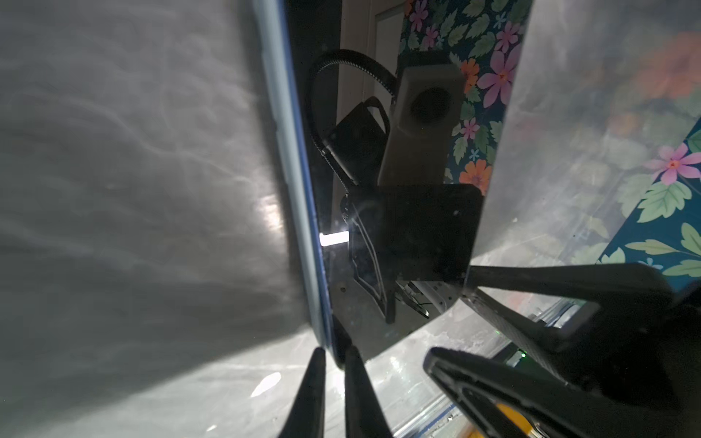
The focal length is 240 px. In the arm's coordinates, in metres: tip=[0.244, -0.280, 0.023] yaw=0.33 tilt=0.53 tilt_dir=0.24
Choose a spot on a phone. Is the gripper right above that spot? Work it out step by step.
Phone: at (299, 197)
Spot straight below the gripper: (331, 357)
Offset right in the image: about -0.006 m
Offset up in the image: about 0.062 m
Image right, in the arm's axes = (cos(yaw), sin(yaw)) = (cos(0.33), sin(0.33)) = (0.946, 0.324)
Image up, in the arm's axes = (-sin(yaw), cos(yaw)) = (-0.324, 0.946)
Move = offset right * image right + offset up * image up = -0.006 * (0.946, 0.324) + 0.062 * (-0.324, 0.946) = (-0.026, 0.057) m
Target = tip + move = (0.244, -0.280) + (-0.026, 0.057) = (0.218, -0.223) m
Distance to move = sqrt((-0.026)^2 + 0.057^2) = 0.063 m
Lined up (within 0.02 m)? 0.063 >= 0.02, so no
